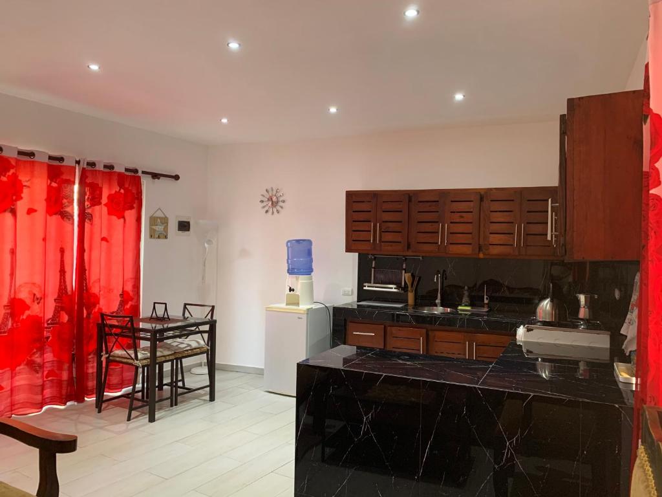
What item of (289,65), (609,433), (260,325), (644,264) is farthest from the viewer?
(260,325)

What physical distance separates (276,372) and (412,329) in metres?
1.52

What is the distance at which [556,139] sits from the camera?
14.9ft

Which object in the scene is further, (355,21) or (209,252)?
(209,252)

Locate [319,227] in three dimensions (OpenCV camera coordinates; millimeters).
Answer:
(-136, -240, 5551)

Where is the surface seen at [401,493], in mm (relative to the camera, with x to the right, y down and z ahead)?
(316, 1103, 2193)

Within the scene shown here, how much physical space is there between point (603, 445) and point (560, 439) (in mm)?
150

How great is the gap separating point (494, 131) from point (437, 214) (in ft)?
3.31

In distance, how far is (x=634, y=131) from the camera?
198cm

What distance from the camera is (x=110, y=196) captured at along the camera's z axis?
481 cm

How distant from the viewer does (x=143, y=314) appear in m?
5.26

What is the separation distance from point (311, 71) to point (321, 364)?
2.04m

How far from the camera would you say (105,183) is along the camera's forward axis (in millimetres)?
4758

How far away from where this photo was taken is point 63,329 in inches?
172

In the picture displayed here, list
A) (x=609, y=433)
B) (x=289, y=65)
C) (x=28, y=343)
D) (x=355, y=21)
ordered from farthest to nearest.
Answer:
(x=28, y=343) → (x=289, y=65) → (x=355, y=21) → (x=609, y=433)

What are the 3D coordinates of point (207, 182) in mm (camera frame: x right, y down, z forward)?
(-1563, -833, 6172)

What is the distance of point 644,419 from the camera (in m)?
1.25

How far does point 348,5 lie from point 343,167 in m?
3.01

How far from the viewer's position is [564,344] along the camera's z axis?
3.17m

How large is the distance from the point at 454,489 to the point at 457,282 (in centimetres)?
302

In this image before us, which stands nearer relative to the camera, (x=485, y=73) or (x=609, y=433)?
(x=609, y=433)

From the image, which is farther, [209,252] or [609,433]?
[209,252]

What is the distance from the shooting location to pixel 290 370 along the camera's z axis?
16.4ft
